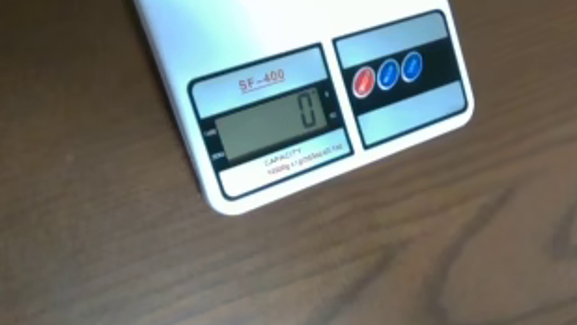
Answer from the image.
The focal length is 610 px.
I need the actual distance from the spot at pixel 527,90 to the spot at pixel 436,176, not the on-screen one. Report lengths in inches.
3.3
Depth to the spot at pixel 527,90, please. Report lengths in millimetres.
353
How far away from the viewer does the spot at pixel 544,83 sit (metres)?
0.358
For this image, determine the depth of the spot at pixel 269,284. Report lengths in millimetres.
288
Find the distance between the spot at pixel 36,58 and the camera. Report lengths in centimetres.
26.4
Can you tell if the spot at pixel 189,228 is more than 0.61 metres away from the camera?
no
